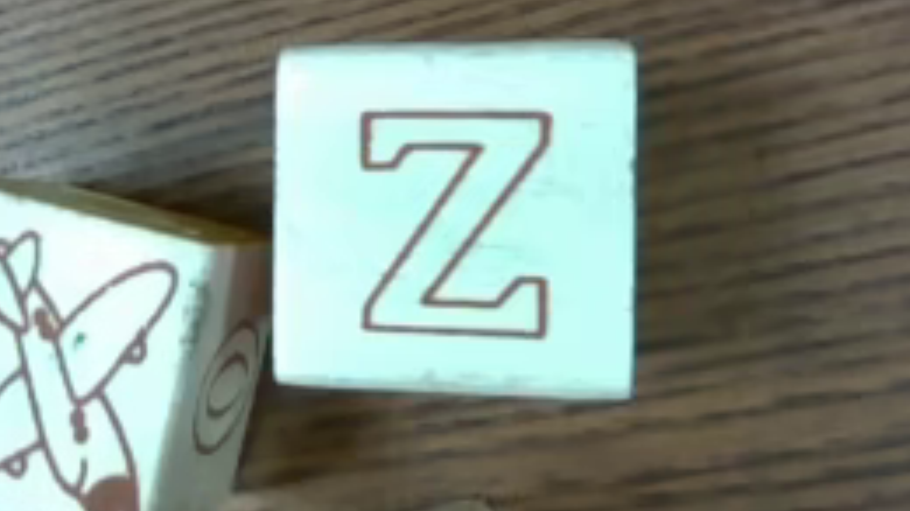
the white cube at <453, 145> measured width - 3 cm
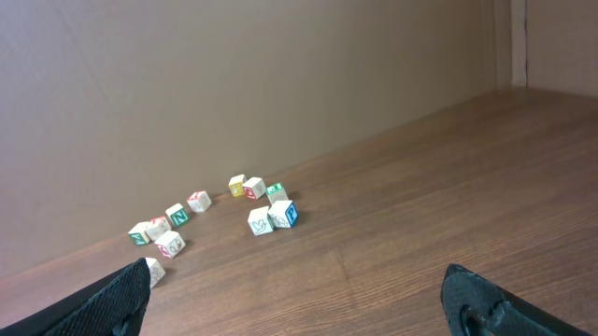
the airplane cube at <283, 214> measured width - 4 cm
